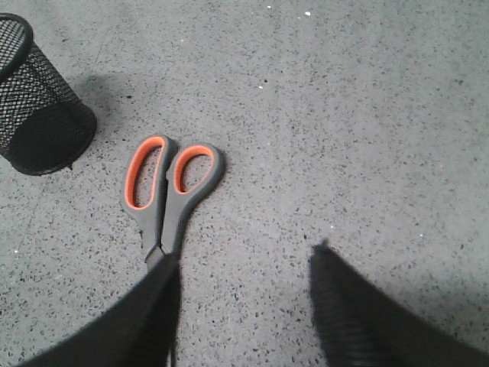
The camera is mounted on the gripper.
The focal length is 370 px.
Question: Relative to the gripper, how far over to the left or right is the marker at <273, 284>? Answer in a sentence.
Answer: This photo doesn't show any marker.

